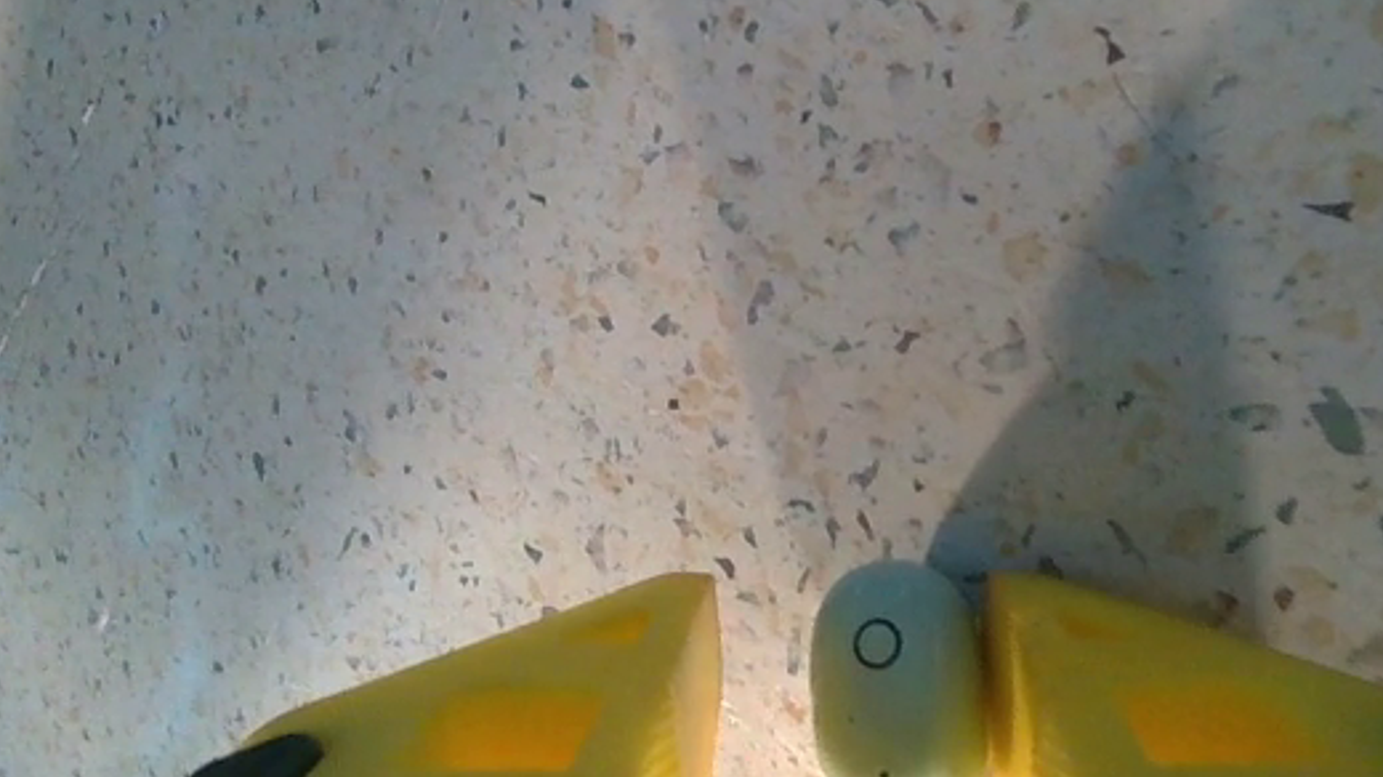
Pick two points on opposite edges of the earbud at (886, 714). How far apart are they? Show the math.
True size: about 1.5 cm
Edges: (812, 719), (982, 708)
Size in pixels = sqrt((982 - 812)^2 + (719 - 708)^2) = 170 px
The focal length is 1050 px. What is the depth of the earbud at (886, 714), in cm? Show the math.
Depth = focal length * true size / size in pixels = 1050 * 1.5 / 170 = 9.3 cm
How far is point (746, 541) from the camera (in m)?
0.11
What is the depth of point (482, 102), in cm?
12.9
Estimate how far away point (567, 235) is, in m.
0.12
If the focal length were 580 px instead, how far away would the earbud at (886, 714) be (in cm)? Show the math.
Depth = focal length * true size / size in pixels = 580 * 1.5 / 170 = 5.1 cm
